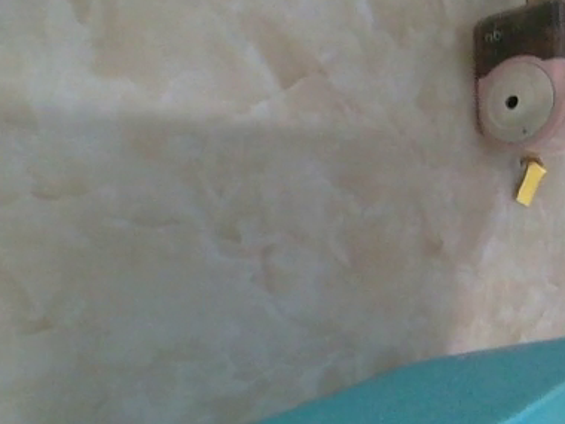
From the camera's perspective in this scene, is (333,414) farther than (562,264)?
No

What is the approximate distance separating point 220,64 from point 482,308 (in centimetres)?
23.9

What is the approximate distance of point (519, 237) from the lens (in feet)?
1.38

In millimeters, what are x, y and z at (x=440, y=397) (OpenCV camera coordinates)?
(60, 70, 214)

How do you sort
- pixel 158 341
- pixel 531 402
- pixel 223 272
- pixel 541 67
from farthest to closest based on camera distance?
pixel 541 67, pixel 223 272, pixel 158 341, pixel 531 402

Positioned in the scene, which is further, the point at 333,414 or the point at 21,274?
the point at 333,414

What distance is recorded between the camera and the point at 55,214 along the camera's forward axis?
200 mm

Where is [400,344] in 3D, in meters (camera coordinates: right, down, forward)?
(0.066, 0.074, 0.320)

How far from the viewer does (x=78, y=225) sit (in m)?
0.20

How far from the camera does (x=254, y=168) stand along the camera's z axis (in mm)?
261

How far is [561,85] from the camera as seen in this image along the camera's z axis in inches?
13.78

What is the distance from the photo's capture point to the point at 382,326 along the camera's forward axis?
0.31m

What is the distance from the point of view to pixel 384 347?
311 mm

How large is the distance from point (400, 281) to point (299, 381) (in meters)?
0.09

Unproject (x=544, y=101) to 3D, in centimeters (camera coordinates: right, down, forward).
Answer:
(15.6, -6.5, 35.1)

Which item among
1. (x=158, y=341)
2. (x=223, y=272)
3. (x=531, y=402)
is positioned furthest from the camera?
(x=223, y=272)

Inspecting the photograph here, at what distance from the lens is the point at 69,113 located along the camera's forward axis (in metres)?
0.21

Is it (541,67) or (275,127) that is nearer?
(275,127)

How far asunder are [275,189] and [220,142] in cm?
3.5

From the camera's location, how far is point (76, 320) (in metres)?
0.20

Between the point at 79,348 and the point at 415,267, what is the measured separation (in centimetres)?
20.0

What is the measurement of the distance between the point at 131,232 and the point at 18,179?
4.3cm

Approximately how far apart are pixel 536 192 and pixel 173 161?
0.31m
